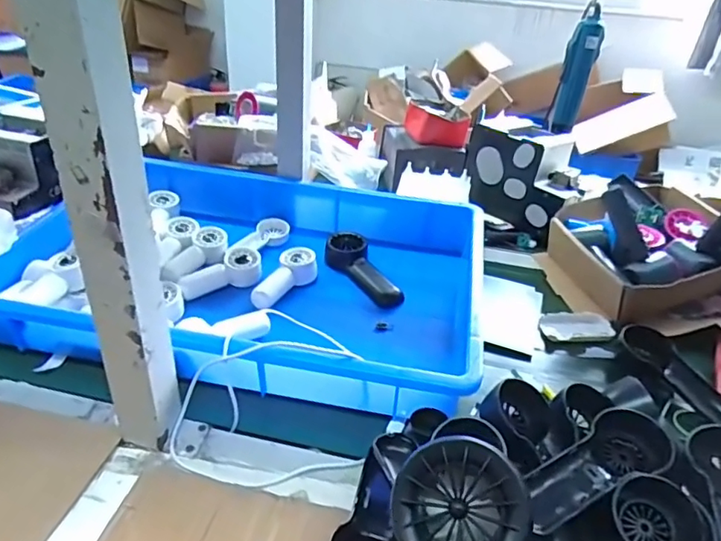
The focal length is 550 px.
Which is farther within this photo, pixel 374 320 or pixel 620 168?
pixel 620 168

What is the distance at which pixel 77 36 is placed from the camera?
0.31m

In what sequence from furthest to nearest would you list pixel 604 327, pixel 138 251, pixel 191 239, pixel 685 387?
1. pixel 191 239
2. pixel 604 327
3. pixel 685 387
4. pixel 138 251

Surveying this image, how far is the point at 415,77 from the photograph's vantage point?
2.81 metres

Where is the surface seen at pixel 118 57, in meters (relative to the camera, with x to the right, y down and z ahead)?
(-0.154, -0.136, 0.347)

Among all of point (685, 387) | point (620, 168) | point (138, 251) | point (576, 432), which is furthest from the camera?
point (620, 168)

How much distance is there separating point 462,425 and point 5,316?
1.634ft

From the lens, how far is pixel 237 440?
0.52 metres

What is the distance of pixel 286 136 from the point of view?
0.80 metres

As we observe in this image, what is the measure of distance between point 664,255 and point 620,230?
0.06 m

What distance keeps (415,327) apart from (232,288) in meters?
0.25

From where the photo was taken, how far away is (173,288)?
667 mm

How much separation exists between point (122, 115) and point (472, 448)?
0.980 ft

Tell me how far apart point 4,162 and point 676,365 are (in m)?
0.96

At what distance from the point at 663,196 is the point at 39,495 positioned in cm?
89.6

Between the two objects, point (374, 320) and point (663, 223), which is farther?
point (663, 223)

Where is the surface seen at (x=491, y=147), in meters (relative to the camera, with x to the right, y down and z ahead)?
(0.217, -0.203, 0.903)

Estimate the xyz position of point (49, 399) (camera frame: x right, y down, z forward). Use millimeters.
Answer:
(-317, 132, 558)

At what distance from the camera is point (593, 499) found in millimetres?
410

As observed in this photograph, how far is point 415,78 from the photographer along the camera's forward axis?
9.230 ft

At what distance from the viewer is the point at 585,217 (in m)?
0.85

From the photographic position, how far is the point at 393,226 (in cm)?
82.3

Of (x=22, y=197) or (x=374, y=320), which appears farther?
(x=22, y=197)
